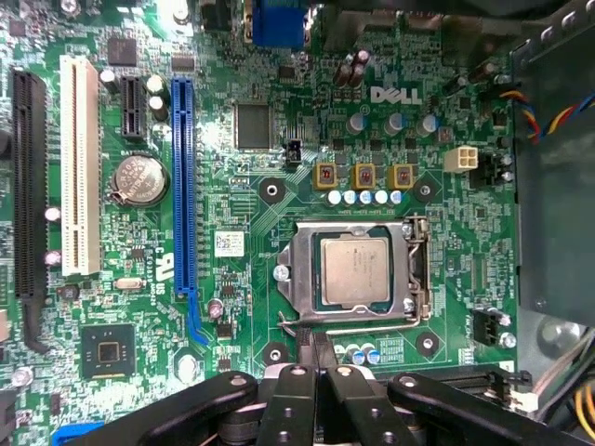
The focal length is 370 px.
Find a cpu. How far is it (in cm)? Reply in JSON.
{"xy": [355, 268], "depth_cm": 16.8}
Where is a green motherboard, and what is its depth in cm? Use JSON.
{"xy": [231, 306], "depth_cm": 16.6}
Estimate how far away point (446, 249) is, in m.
0.18
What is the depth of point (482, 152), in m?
0.19
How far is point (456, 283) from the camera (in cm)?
18.3
